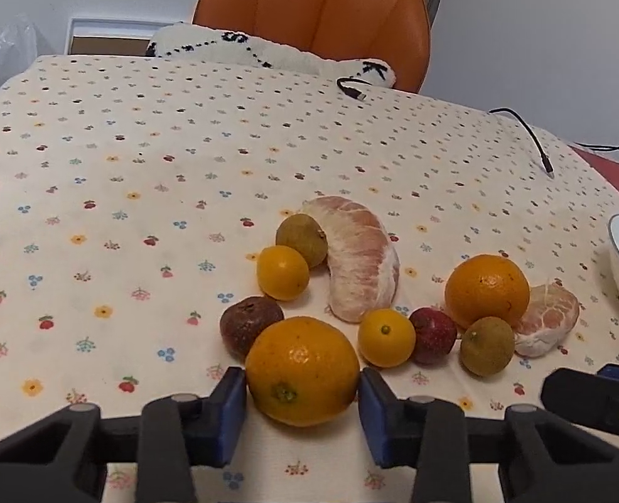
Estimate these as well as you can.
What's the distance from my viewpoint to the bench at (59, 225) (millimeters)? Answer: 219 mm
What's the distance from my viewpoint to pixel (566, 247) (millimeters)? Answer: 351 mm
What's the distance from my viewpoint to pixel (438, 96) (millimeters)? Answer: 1712 mm
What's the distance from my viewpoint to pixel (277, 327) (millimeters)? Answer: 154 mm
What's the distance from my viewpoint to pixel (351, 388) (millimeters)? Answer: 148 mm
